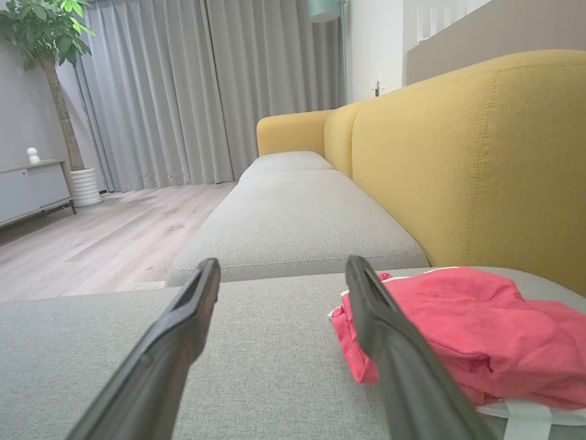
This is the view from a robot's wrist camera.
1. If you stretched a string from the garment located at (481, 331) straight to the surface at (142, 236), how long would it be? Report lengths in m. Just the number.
2.058
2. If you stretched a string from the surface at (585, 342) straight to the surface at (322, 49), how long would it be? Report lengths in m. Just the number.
3.679
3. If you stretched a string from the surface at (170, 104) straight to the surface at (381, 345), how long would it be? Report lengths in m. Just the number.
3.929
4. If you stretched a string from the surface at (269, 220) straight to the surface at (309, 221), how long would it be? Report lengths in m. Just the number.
0.099
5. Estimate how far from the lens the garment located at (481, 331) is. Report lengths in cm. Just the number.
22.3
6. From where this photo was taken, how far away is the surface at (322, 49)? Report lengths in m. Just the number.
3.410
